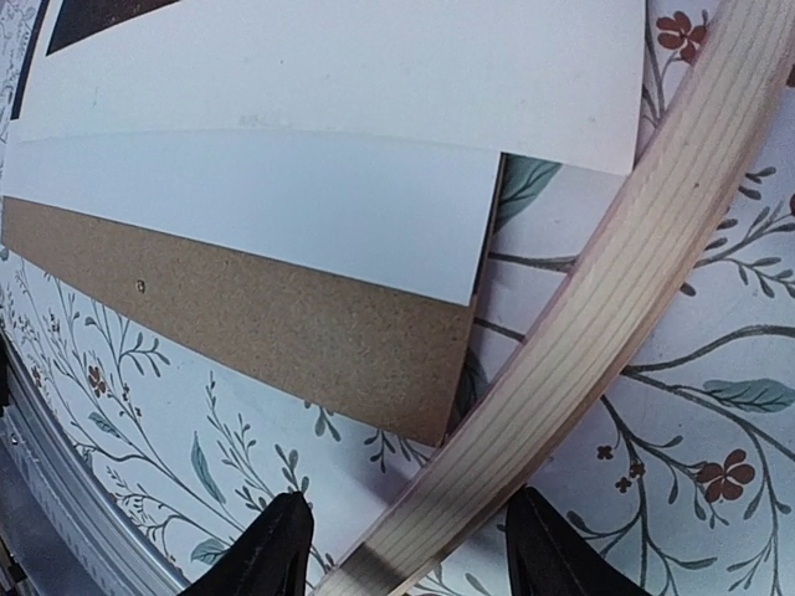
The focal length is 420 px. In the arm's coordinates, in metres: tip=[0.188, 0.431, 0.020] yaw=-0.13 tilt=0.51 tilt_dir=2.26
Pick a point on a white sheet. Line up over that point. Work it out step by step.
White sheet: at (528, 77)
Going straight down, the gripper lands at: (405, 512)
Error right in the picture ≈ 0.027 m
Error up in the picture ≈ 0.098 m
Picture right, in the arm's axes = (cos(yaw), sin(yaw)) = (cos(-0.13), sin(-0.13)) = (0.992, -0.130)
Picture up, in the arm's axes = (-sin(yaw), cos(yaw)) = (0.130, 0.992)
Move = error right × picture right + error up × picture up = 0.027 × (0.992, -0.130) + 0.098 × (0.130, 0.992) = (0.040, 0.094) m
New position = tip + move = (0.188, 0.431) + (0.040, 0.094) = (0.228, 0.525) m
Distance to move = √(0.040² + 0.094²) = 0.102 m
Lined up to begin with (within 0.02 m)? 0.102 ≥ 0.02, so no
